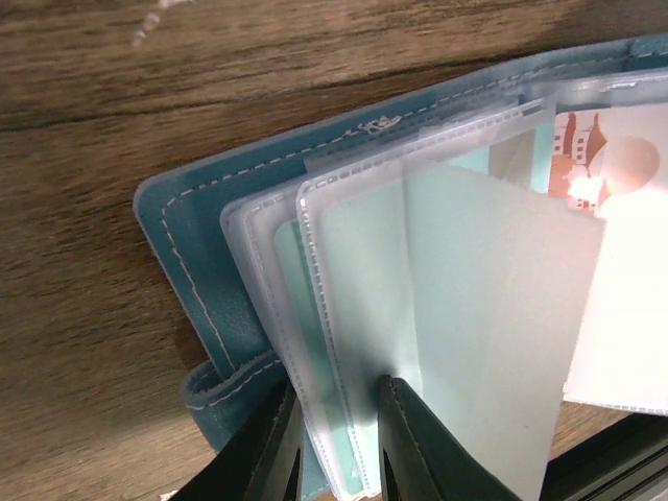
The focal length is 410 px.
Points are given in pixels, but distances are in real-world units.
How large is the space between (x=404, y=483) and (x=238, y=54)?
0.078 m

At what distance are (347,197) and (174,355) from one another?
4.9cm

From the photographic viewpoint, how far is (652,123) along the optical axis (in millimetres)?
80

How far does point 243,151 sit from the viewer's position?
71 millimetres

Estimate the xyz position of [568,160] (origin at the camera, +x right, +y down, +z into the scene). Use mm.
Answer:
(49, -20, 87)

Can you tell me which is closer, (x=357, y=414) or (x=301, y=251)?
(x=301, y=251)

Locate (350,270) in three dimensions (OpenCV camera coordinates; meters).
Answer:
(0.002, 0.003, 0.077)

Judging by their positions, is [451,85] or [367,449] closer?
[451,85]

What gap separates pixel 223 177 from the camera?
70mm

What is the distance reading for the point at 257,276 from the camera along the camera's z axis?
0.071 meters

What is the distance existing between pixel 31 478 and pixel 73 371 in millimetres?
28

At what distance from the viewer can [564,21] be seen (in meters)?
0.087

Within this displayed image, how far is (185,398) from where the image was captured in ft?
0.268

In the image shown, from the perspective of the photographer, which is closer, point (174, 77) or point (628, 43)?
point (174, 77)

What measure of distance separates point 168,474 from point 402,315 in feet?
0.227

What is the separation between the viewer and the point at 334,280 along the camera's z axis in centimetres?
7.6

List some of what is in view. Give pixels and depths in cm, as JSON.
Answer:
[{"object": "card holder", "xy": [177, 240], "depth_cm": 7.1}, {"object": "wooden table", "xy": [72, 313], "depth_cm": 7.3}]

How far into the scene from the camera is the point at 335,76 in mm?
73
